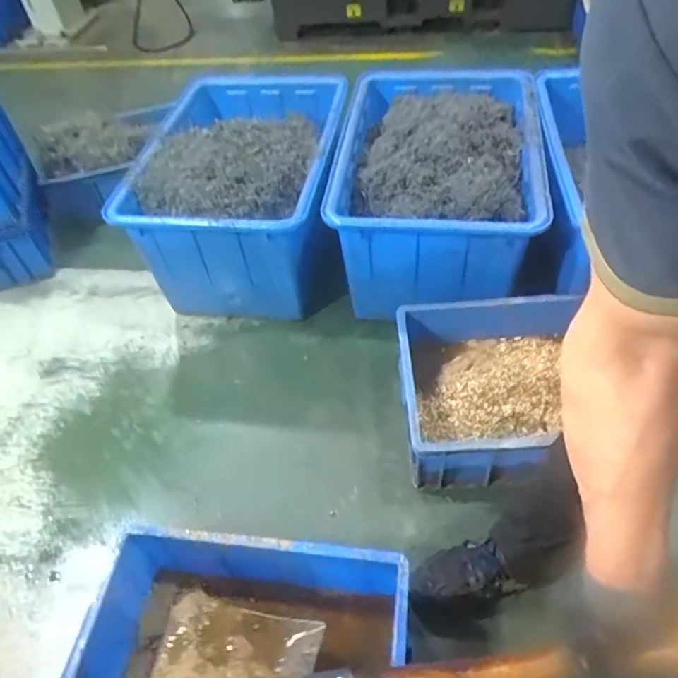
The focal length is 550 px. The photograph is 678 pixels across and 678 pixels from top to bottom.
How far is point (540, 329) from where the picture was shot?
1245 mm

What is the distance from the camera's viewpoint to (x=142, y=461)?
3.796 ft

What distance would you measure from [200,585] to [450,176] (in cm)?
95.9

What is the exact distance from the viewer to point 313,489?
1105mm

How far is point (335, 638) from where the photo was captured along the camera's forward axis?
37.07 inches

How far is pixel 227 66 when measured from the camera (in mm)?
2438

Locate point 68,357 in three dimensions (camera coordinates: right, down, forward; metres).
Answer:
(-0.689, 0.046, 1.407)

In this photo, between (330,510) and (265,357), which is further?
(265,357)

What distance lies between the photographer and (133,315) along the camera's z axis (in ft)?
4.882

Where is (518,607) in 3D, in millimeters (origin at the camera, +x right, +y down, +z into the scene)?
(300, 451, 926)

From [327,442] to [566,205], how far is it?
0.701 metres

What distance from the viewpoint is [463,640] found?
2.997 feet

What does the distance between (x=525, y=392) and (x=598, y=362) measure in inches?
26.94

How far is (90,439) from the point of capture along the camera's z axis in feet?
4.141

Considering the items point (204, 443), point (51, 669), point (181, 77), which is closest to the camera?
point (51, 669)

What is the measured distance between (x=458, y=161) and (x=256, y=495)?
0.820m

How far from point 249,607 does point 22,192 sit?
4.238ft

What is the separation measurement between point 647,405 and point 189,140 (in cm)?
116.9

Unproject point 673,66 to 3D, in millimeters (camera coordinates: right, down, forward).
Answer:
(125, -102, 206)

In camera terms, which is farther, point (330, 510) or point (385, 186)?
point (385, 186)

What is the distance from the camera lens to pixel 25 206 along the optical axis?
1.526 metres

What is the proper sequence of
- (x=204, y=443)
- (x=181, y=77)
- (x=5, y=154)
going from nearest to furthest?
1. (x=204, y=443)
2. (x=5, y=154)
3. (x=181, y=77)

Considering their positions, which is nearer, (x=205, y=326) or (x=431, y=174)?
(x=431, y=174)
